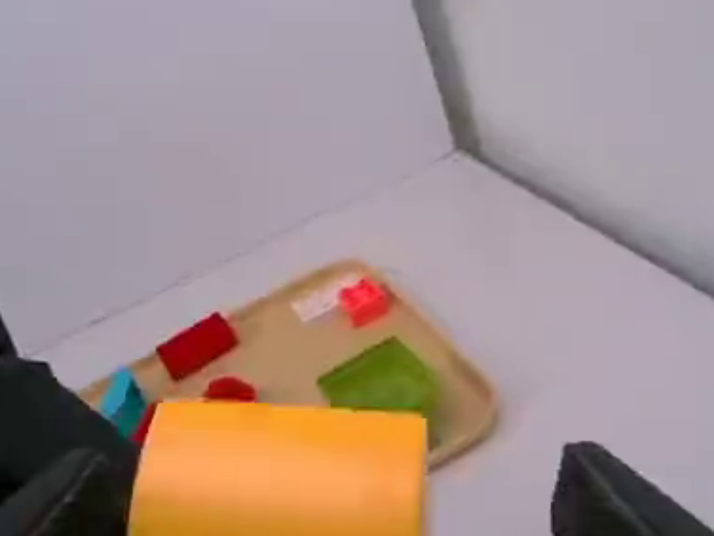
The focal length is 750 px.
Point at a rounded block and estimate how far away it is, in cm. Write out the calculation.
Location: (278, 529)
Edges: (128, 529), (422, 529)
Size in pixels = 422 - 128 = 294 px
True size ≈ 3.3 cm
Distance = focal length * true size / size in pixels = 750 * 3.3 / 294 = 8.4 cm
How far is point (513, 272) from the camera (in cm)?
61.5
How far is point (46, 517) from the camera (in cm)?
7.4
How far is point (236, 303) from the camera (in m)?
0.719
